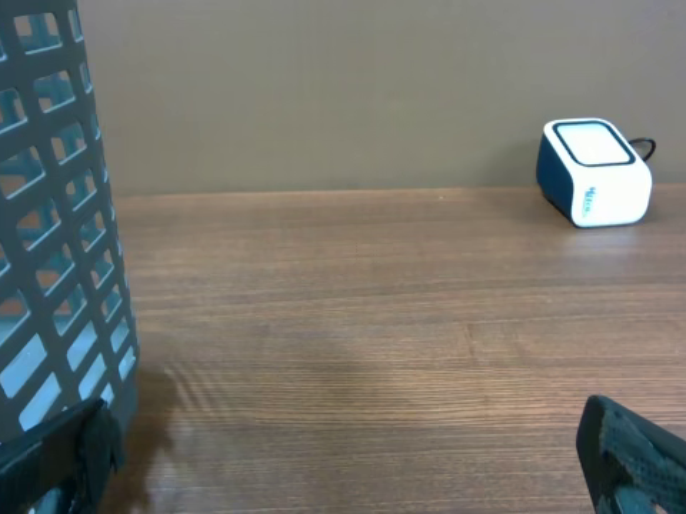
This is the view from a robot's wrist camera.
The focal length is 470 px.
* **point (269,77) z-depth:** 57 cm.
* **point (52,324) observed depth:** 20 cm.
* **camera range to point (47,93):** 20 cm.
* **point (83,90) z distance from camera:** 22 cm.
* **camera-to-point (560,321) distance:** 38 cm.
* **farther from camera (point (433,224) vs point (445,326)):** Point (433,224).
